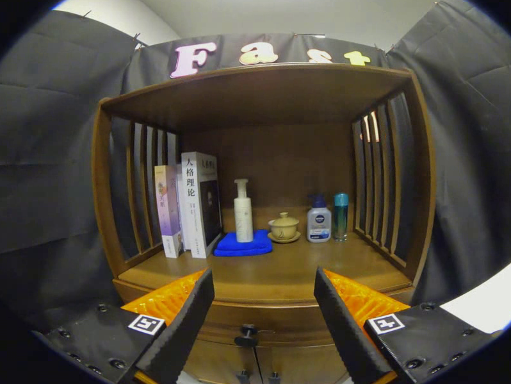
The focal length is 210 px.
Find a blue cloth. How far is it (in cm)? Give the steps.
Location: (230, 247)
Edges: (216, 245), (270, 241)
Size in the image = √((270 − 216)² + (245 − 241)²) = 54 px
Real size ≈ 12.6 cm
Depth = focal length × real size ÷ size in the image = 210 × 12.6 ÷ 54 = 49.0 cm
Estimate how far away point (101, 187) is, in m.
0.29
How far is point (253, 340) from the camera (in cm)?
24.5
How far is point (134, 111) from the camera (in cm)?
34.0
